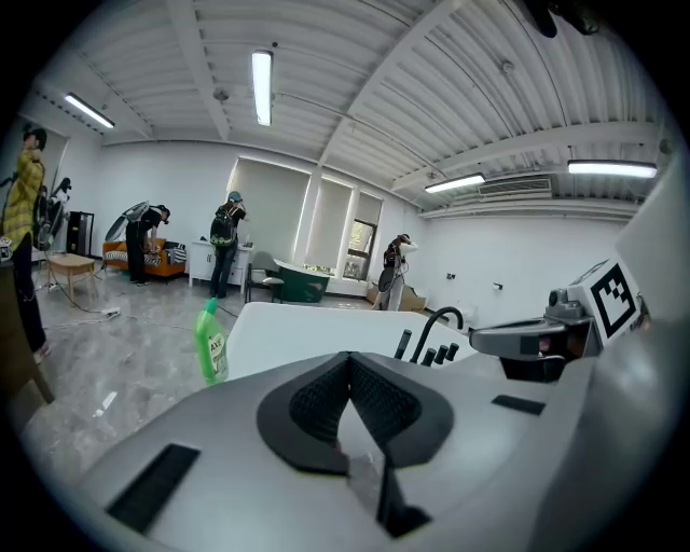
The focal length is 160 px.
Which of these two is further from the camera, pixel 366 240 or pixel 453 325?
pixel 366 240

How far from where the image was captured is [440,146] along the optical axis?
5.807 ft

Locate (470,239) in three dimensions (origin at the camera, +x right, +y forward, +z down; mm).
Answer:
(2707, 2953, -758)

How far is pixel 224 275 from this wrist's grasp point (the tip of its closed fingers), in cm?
256.9

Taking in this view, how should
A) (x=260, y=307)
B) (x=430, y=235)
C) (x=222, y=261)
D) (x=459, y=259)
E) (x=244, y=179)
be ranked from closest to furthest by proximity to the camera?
(x=260, y=307) → (x=222, y=261) → (x=244, y=179) → (x=459, y=259) → (x=430, y=235)

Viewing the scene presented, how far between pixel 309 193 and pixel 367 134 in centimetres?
153.3

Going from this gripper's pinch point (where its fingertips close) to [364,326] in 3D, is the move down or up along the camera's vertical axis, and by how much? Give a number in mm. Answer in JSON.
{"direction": "down", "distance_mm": 265}

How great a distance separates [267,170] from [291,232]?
4.324ft

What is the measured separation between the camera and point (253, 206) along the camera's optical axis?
8.872ft

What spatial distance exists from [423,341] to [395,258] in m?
2.21

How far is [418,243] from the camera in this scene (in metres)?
4.03

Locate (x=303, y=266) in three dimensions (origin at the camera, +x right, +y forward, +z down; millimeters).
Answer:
(-834, 3223, -165)

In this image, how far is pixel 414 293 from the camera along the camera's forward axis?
9.548 feet

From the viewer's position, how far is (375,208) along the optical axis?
11.725 feet

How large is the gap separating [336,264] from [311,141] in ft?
8.05

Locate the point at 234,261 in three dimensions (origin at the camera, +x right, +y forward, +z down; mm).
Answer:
(-1737, 2275, -214)

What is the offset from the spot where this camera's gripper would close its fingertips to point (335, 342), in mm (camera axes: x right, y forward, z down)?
(-51, 644, 274)

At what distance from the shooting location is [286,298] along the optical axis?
8.362ft

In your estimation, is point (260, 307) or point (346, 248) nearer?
point (260, 307)

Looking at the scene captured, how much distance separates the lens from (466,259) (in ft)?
9.91

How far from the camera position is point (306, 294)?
274.9 centimetres

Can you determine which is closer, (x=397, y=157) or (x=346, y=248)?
(x=397, y=157)

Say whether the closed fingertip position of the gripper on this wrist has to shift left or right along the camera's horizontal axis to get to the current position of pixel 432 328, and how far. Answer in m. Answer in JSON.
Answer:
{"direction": "right", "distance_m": 0.657}

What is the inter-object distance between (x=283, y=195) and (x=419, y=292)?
3.42 m

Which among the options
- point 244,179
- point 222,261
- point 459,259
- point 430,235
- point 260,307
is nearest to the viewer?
point 260,307

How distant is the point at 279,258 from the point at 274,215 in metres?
0.85

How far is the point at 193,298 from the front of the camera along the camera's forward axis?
1.73 metres
